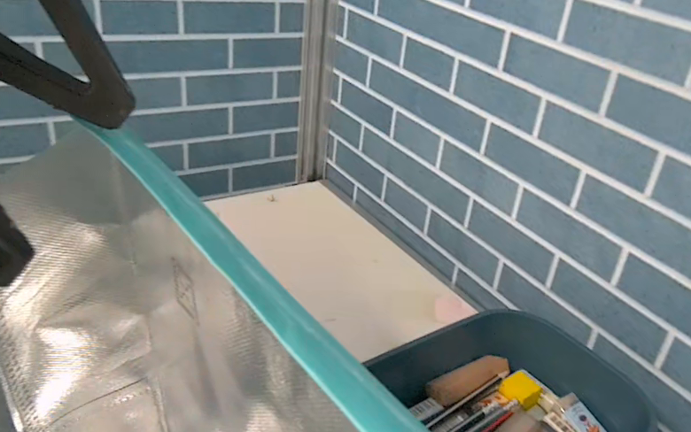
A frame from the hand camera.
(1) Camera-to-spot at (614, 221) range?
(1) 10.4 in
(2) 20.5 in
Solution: (2) 20.5 in
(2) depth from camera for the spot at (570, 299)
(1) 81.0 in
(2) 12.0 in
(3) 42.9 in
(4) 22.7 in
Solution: (4) 22.7 in
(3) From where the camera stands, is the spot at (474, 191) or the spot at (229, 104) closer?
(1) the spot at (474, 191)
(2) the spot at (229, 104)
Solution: (1) the spot at (474, 191)
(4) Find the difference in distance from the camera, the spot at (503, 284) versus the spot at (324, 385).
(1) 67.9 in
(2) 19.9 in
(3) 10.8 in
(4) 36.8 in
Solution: (2) 19.9 in
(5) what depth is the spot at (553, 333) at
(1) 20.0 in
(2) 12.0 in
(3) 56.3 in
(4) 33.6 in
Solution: (1) 20.0 in
